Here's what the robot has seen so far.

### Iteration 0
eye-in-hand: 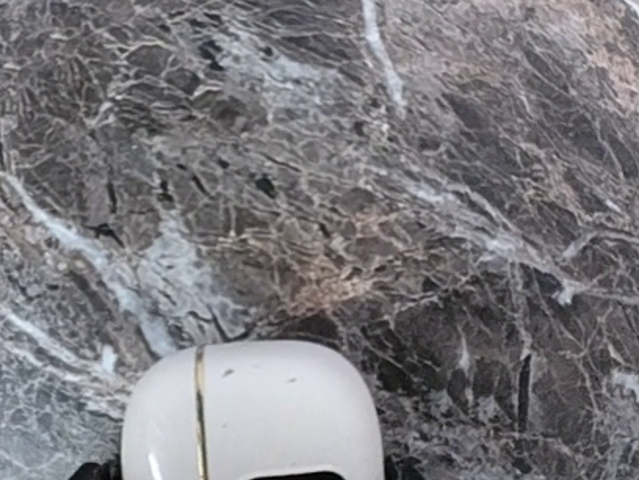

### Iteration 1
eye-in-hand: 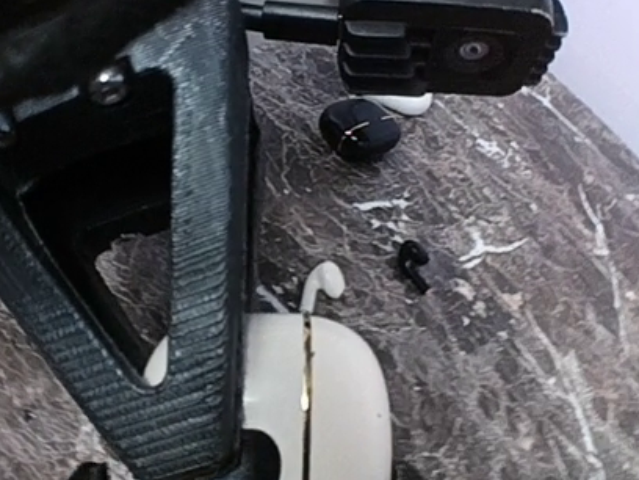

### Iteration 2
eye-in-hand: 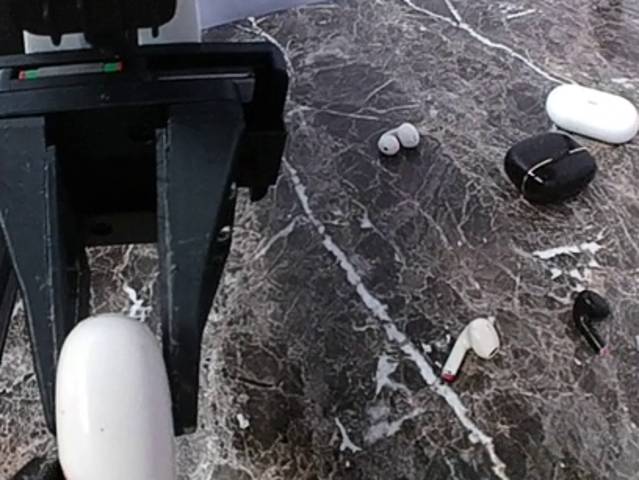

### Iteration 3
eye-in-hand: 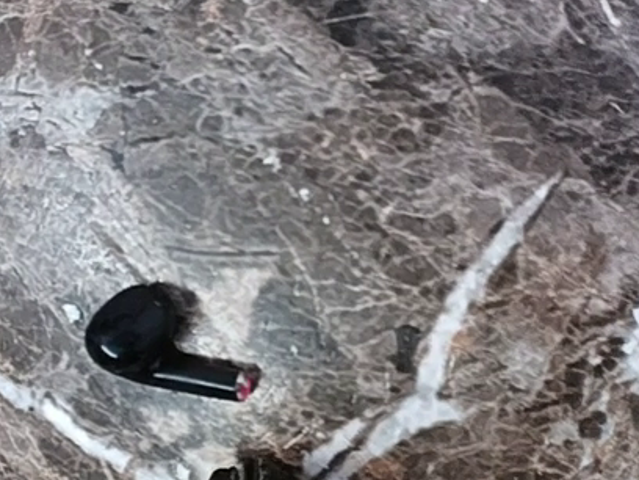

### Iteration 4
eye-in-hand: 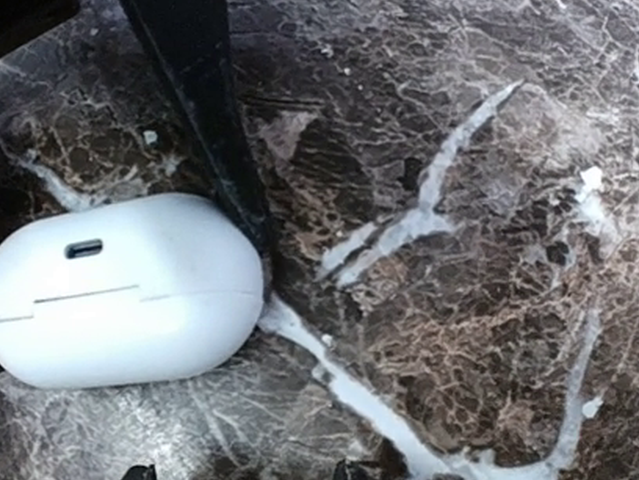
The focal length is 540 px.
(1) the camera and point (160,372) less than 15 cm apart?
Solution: yep
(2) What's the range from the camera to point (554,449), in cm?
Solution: approx. 10.5 cm
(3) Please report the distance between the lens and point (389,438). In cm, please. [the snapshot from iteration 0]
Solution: approx. 10.4 cm
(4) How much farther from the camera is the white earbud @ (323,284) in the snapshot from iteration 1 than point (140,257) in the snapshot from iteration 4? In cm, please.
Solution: 15.8 cm
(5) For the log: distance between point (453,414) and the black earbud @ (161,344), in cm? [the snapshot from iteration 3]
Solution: approx. 5.6 cm
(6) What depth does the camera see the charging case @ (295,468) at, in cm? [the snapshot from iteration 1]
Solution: approx. 7.9 cm
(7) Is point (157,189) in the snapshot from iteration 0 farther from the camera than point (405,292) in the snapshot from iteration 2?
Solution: nope
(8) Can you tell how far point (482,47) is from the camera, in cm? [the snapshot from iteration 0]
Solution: approx. 12.0 cm
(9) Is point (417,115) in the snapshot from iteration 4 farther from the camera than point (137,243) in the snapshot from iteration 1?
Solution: nope
